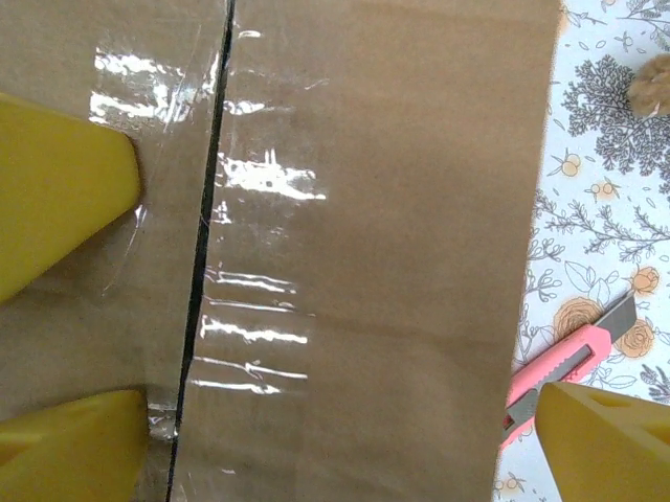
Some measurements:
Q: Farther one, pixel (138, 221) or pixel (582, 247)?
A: pixel (582, 247)
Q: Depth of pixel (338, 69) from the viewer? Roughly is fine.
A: 79 millimetres
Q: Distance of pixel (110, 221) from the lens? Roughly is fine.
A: 82 millimetres
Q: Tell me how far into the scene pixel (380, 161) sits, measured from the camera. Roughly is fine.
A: 79 millimetres
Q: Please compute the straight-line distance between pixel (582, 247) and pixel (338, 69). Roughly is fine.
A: 248 millimetres
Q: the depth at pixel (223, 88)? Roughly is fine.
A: 82 millimetres
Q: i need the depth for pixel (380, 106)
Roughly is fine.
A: 78 millimetres
